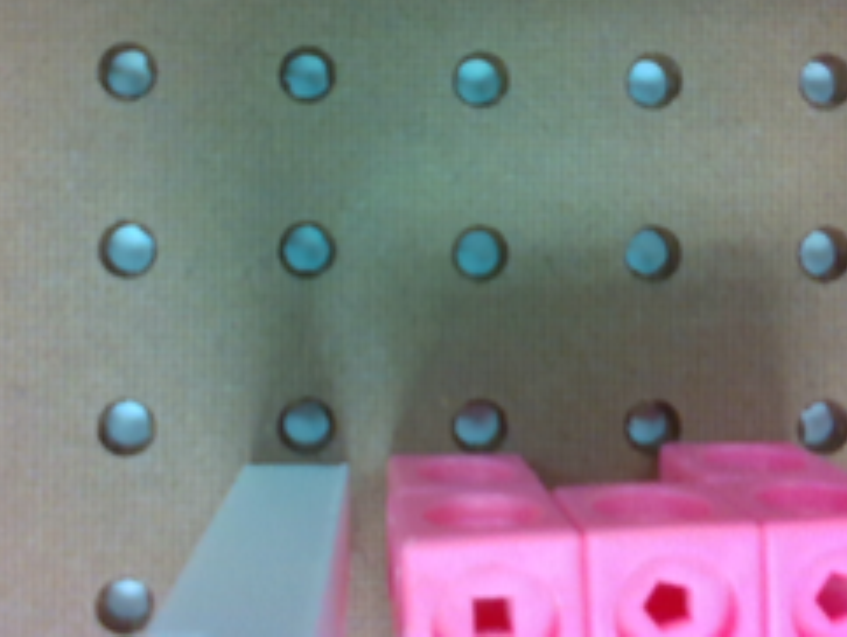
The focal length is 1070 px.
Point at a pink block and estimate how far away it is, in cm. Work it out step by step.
Location: (673, 558)
Opposite edges: (586, 560), (761, 560)
Span in the image = 761 - 586 = 175 px
Physical span ≈ 1.9 cm
Depth = focal length * physical span / span in the image = 1070 * 1.9 / 175 = 11.6 cm
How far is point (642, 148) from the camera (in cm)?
15.7
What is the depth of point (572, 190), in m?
0.16
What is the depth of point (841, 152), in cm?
15.9
